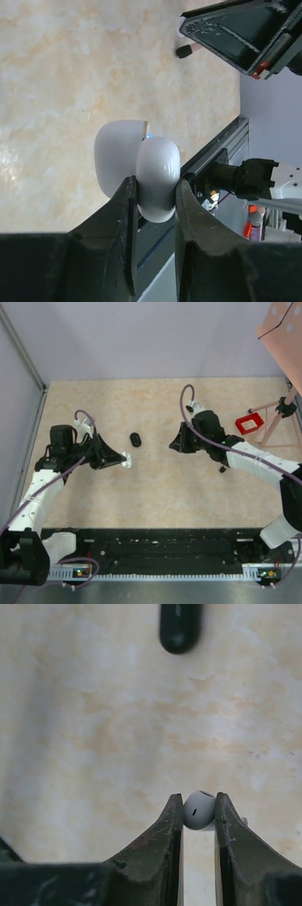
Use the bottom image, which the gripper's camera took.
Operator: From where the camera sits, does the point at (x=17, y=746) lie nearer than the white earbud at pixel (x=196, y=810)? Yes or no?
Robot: No.
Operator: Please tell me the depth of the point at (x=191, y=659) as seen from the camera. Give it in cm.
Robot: ~30 cm.
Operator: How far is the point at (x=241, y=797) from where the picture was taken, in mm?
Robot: ~264 mm.
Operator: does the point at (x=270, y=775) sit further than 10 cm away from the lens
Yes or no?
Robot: Yes.
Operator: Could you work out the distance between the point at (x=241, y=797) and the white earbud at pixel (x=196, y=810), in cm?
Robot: ~14 cm.
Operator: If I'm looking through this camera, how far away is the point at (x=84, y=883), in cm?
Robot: ~4 cm.
